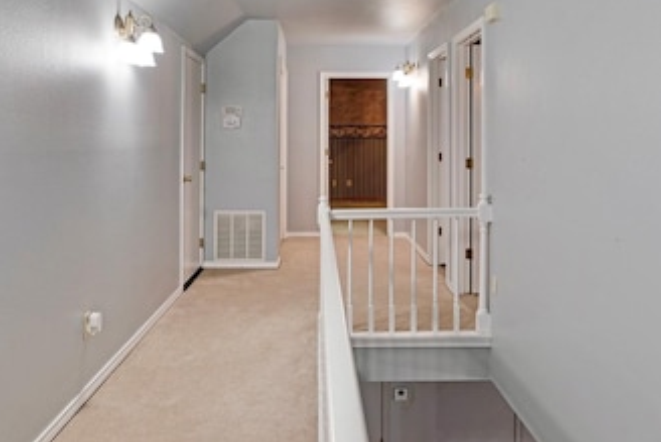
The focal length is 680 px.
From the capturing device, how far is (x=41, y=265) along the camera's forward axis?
111 inches

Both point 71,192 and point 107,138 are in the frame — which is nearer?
point 71,192

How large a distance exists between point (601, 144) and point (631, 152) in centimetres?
25

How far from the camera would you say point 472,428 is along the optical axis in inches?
251

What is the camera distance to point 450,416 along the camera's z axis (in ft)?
20.8

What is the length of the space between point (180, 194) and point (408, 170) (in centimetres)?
336

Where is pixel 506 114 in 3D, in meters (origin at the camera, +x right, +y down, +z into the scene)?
(1.02, -0.62, 3.97)

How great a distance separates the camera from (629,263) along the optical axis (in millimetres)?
2471

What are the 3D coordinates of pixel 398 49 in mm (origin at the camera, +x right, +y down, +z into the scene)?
(839, -2130, 8531)

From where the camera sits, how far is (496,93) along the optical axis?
13.7 ft

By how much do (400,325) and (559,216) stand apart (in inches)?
66.7

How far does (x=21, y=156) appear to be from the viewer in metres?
2.62

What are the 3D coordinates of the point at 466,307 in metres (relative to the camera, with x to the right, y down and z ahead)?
(0.98, 0.63, 4.92)

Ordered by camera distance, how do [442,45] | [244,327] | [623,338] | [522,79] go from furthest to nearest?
[442,45] > [244,327] > [522,79] > [623,338]

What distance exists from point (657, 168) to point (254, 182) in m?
4.96

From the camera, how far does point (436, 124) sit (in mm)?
6511

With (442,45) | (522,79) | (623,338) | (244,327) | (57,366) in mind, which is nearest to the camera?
(623,338)

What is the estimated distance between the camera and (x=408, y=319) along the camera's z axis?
472cm

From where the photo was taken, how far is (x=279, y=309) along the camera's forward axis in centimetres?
514

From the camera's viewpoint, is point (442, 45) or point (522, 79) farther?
point (442, 45)

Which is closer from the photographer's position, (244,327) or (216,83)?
(244,327)

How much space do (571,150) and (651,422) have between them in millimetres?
1210

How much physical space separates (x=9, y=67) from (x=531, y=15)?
251cm
